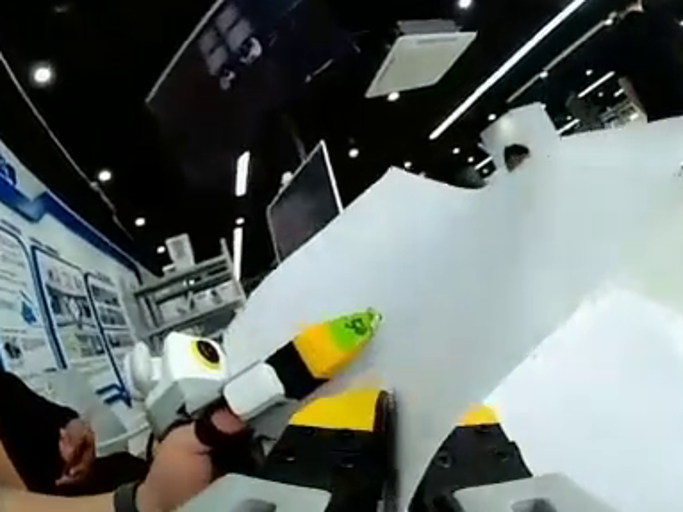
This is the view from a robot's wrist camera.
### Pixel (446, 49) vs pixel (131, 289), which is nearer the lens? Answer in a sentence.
Pixel (446, 49) is the nearer one.

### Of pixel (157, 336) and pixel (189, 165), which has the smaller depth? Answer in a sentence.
Pixel (189, 165) is in front.

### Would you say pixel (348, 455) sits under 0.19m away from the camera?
Yes

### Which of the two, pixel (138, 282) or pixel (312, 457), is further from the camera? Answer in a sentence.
Pixel (138, 282) sits farther back.

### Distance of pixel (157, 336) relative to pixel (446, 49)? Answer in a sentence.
It's about 4.72m.

